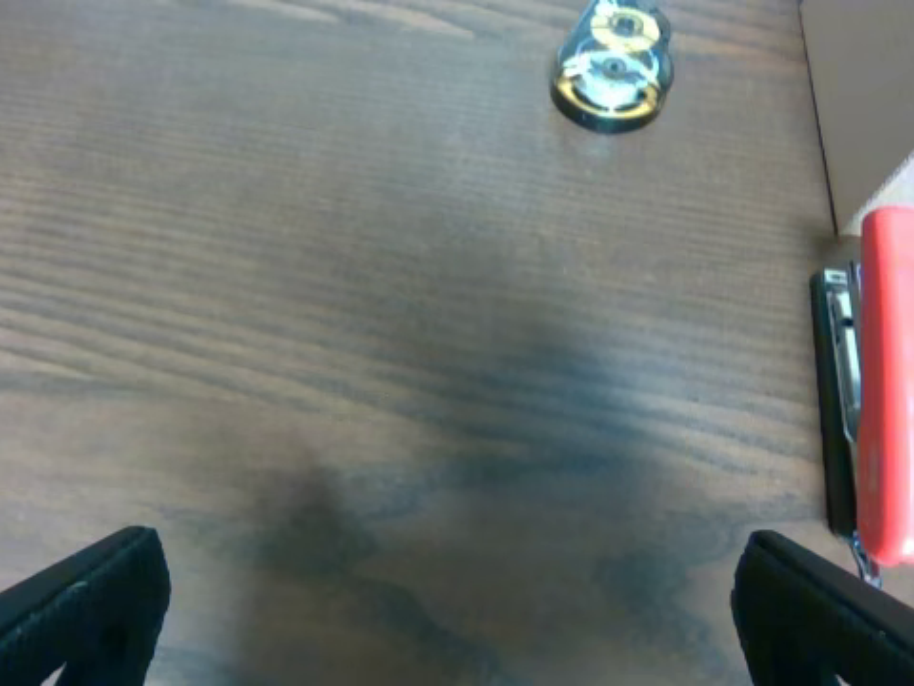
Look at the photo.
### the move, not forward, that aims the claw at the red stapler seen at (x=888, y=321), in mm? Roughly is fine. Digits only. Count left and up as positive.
-119, +5

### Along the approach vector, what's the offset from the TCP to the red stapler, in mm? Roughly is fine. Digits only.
80

